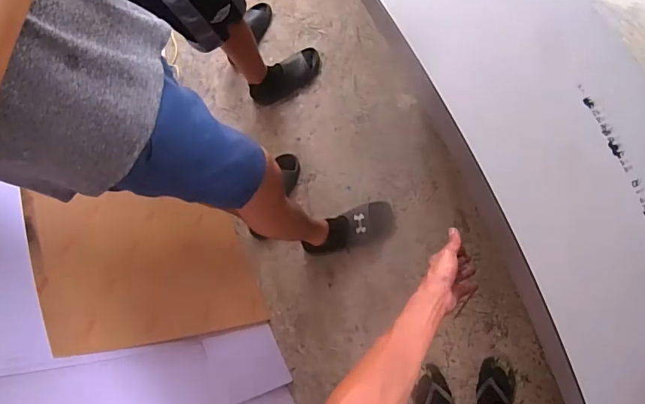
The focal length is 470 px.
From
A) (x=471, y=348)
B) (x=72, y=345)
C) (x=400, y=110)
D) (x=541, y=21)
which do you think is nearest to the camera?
(x=541, y=21)

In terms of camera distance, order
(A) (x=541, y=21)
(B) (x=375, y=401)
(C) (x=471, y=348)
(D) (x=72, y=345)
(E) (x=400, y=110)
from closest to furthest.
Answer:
(B) (x=375, y=401)
(A) (x=541, y=21)
(D) (x=72, y=345)
(C) (x=471, y=348)
(E) (x=400, y=110)

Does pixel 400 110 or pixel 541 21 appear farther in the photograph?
pixel 400 110

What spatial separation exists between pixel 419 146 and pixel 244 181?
72.6cm

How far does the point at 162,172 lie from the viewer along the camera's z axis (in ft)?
2.198

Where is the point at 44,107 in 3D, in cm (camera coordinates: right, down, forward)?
(-34.1, -12.4, 49.0)

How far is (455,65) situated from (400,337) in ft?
1.280

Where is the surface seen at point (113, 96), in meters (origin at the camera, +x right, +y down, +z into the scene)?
(-0.276, -0.145, 0.561)

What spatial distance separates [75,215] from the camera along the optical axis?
1.011 meters

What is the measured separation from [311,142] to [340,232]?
35.8 centimetres

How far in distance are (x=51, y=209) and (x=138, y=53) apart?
55.4cm

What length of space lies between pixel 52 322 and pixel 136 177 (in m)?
0.426

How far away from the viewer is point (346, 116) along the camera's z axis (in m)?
1.511

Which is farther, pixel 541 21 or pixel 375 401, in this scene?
pixel 541 21

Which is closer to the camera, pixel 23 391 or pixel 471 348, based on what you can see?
pixel 23 391

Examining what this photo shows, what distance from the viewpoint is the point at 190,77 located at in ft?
5.647

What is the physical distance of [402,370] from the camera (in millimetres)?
484

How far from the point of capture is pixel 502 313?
1.240m

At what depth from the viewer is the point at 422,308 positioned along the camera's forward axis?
571 mm

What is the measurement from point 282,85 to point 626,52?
113.7 centimetres

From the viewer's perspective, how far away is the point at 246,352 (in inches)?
50.30

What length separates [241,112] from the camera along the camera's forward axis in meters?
1.599

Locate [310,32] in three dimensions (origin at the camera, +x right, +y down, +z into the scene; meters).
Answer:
(-0.047, -0.616, 1.611)
